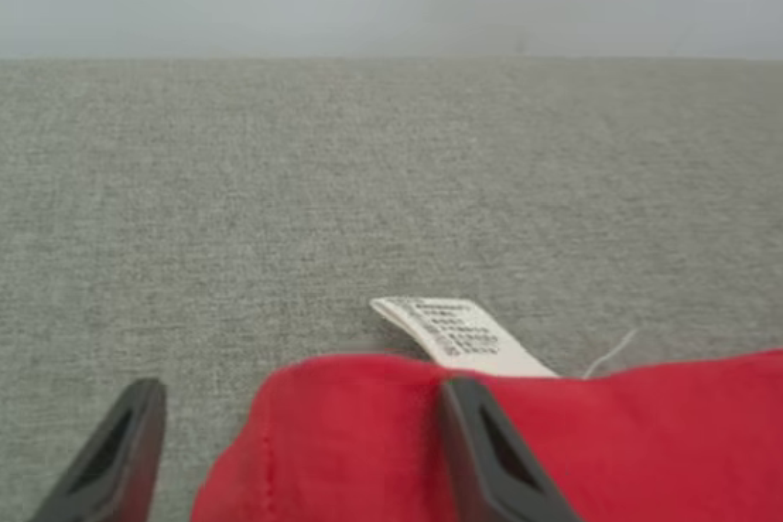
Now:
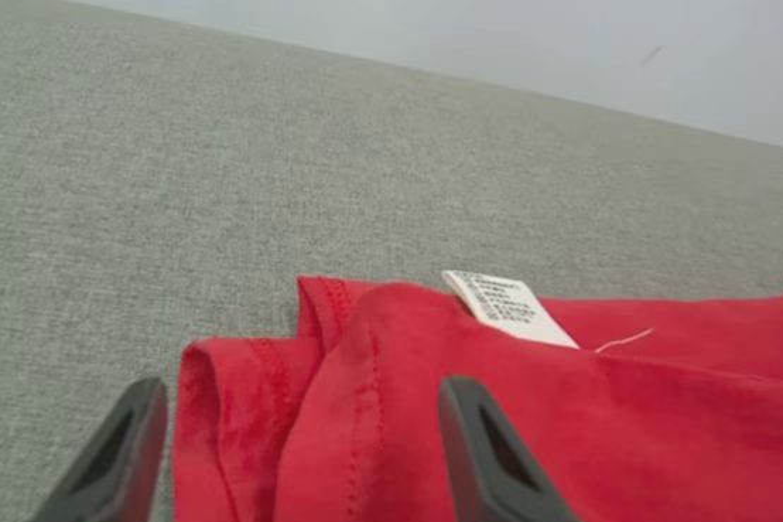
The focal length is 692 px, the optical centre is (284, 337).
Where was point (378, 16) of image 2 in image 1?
out of view
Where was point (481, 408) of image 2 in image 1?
on the gripper
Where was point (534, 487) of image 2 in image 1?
on the gripper
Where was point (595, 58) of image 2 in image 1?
out of view
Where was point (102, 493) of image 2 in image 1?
on the gripper
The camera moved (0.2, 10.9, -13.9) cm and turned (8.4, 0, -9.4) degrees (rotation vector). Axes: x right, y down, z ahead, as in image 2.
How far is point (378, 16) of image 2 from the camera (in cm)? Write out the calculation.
Same point in image 1: out of view, so can't triangulate
Depth ~ 50.3 cm
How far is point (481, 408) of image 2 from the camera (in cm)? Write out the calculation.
Same point in image 1: it moves with the camera, so can't triangulate
Depth ~ 9.4 cm
